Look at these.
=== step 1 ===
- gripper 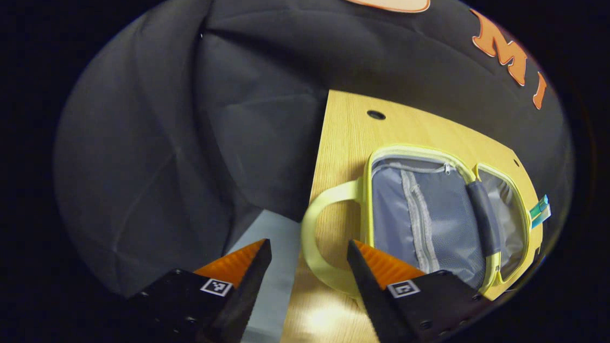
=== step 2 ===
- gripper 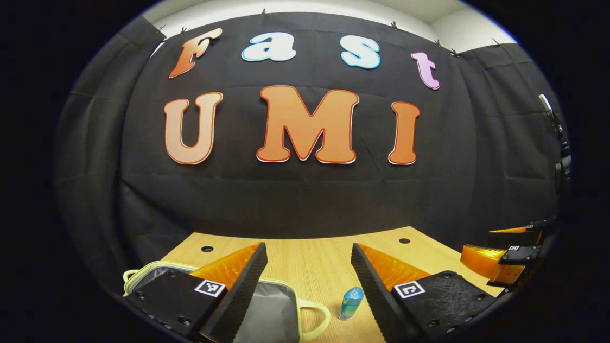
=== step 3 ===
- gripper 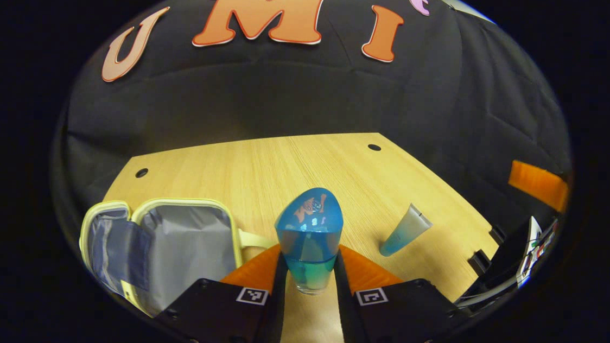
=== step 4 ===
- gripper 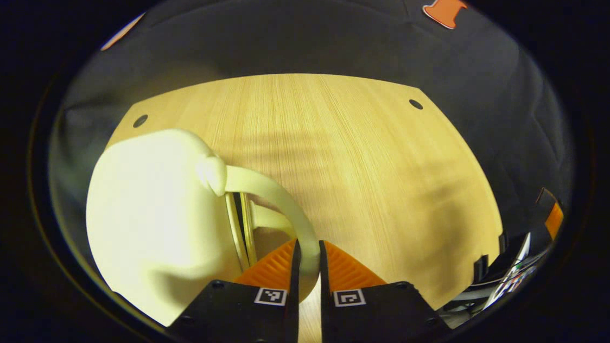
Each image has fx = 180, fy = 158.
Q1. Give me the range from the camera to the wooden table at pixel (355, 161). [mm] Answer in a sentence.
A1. It's roughly 330 mm from the lens.

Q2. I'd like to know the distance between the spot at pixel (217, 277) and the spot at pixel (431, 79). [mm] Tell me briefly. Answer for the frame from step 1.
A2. 593 mm

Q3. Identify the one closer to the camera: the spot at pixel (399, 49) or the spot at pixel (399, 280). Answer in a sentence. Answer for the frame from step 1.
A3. I'd say the spot at pixel (399, 280).

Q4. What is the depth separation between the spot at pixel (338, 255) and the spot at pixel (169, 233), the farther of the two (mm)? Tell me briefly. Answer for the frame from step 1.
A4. About 249 mm.

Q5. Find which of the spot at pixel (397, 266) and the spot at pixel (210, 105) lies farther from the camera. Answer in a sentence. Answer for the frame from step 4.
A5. My answer is the spot at pixel (210, 105).

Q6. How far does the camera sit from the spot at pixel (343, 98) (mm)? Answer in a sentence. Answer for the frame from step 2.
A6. The depth is 645 mm.

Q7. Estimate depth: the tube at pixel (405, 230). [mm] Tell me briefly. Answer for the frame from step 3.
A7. Roughly 213 mm.

